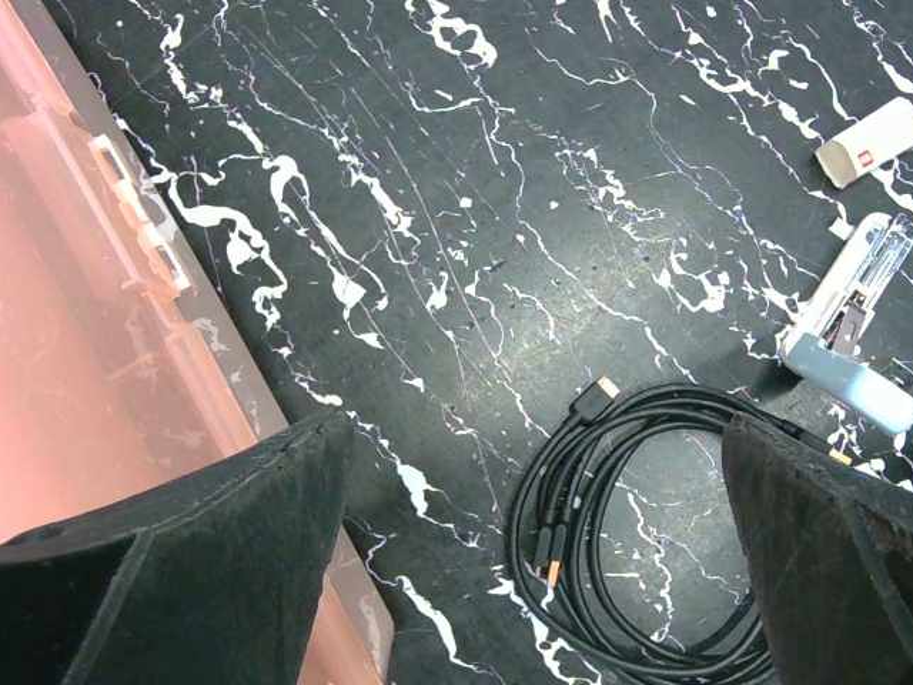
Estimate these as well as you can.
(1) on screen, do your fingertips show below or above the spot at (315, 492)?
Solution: above
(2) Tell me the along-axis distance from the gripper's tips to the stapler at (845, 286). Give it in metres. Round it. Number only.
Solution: 0.16
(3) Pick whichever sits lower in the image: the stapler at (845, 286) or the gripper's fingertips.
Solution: the gripper's fingertips
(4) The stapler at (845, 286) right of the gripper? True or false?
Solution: true
